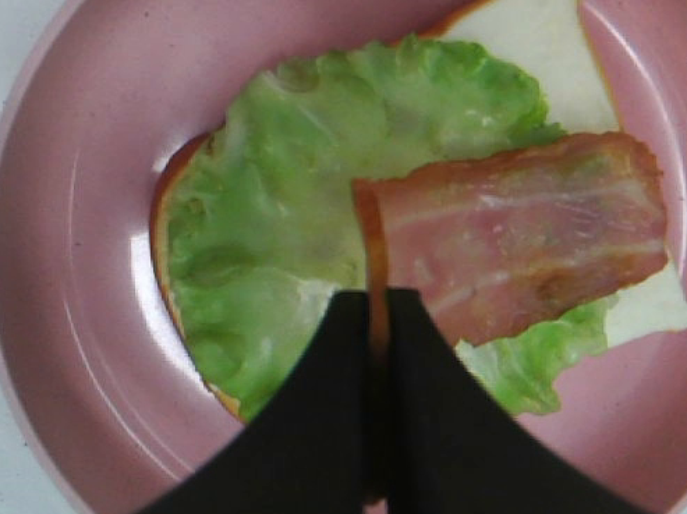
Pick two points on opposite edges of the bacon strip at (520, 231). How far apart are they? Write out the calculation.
True size ≈ 4.1 cm
Edges: (501, 154), (542, 320)
Size in the image = sqrt((542 - 501)^2 + (320 - 154)^2) = 171 px
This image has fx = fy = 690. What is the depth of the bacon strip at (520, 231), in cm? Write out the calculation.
Distance from the camera = focal length * true size / size in the image = 690 * 4.1 / 171 = 16.5 cm
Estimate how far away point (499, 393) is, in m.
0.184
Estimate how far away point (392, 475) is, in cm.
9.8
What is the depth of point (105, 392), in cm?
18.7
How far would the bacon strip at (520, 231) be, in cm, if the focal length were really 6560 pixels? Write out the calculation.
Distance from the camera = focal length * true size / size in the image = 6560 * 4.1 / 171 = 157.3 cm
